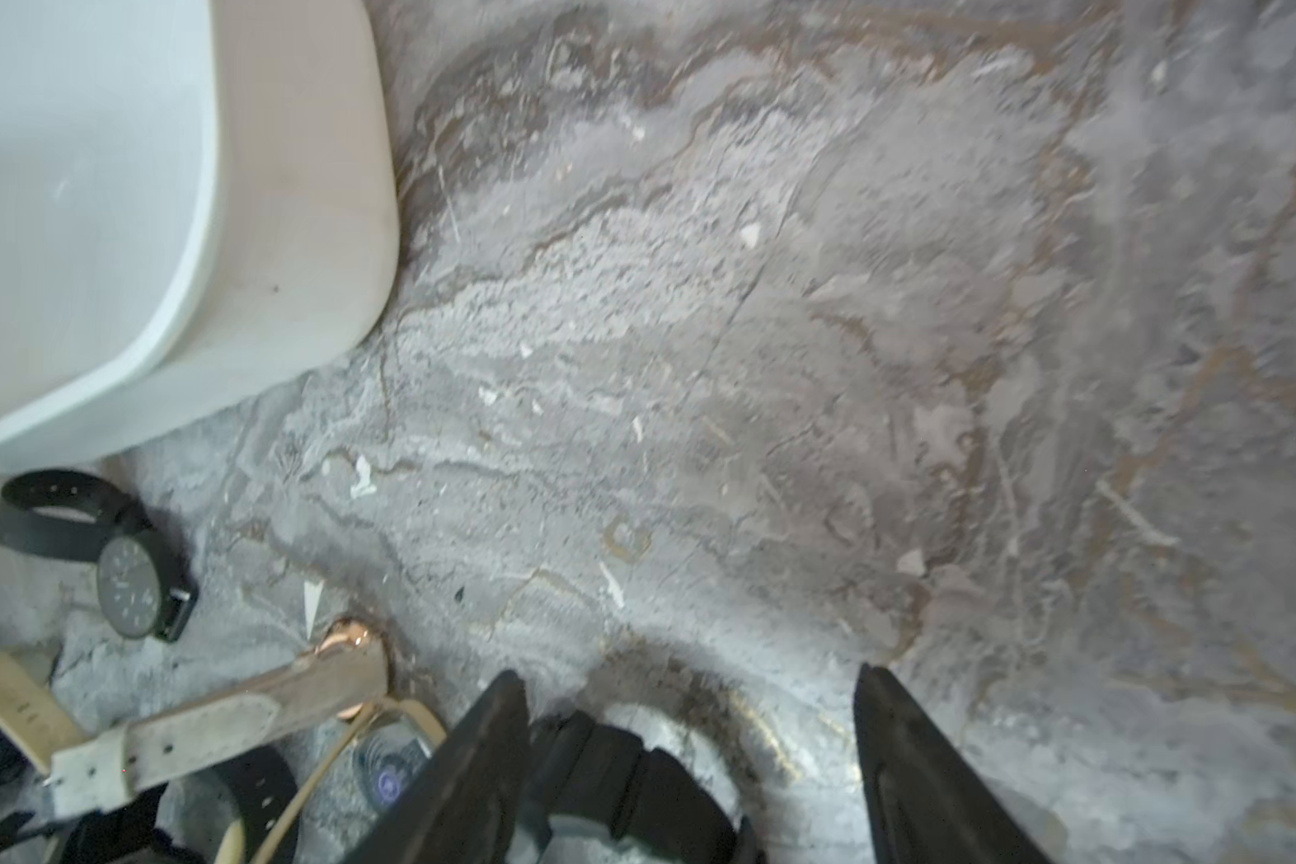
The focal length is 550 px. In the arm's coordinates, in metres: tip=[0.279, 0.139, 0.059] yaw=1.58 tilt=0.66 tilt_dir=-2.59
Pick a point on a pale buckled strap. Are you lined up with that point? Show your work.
Pale buckled strap: at (211, 716)
Where the gripper would land, going straight down: (775, 615)
Gap right in the image ≈ -0.142 m
Gap up in the image ≈ -0.029 m
Image right, in the arm's axes = (cos(yaw), sin(yaw)) = (cos(1.58), sin(1.58)) = (-0.009, 1.000)
Image up, in the arm's axes = (-sin(yaw), cos(yaw)) = (-1.000, -0.009)
Move = gap right × image right + gap up × image up = -0.142 × (-0.009, 1.000) + (-0.029) × (-1.000, -0.009) = (0.030, -0.142) m
Target = tip + move = (0.279, 0.139) + (0.030, -0.142) = (0.309, -0.003) m
Length of the move = √(0.030² + (-0.142)²) = 0.145 m
Lined up (within 0.02 m)? 0.145 ≥ 0.02, so no
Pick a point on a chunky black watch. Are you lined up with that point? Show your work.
Chunky black watch: at (622, 782)
Where the gripper would land, going straight down: (775, 615)
Gap right in the image ≈ -0.032 m
Gap up in the image ≈ -0.035 m
Image right, in the arm's axes = (cos(yaw), sin(yaw)) = (cos(1.58), sin(1.58)) = (-0.009, 1.000)
Image up, in the arm's axes = (-sin(yaw), cos(yaw)) = (-1.000, -0.009)
Move = gap right × image right + gap up × image up = -0.032 × (-0.009, 1.000) + (-0.035) × (-1.000, -0.009) = (0.035, -0.032) m
Target = tip + move = (0.279, 0.139) + (0.035, -0.032) = (0.314, 0.107) m
Length of the move = √(0.035² + (-0.032)²) = 0.047 m
Lined up (within 0.02 m)? 0.047 ≥ 0.02, so no
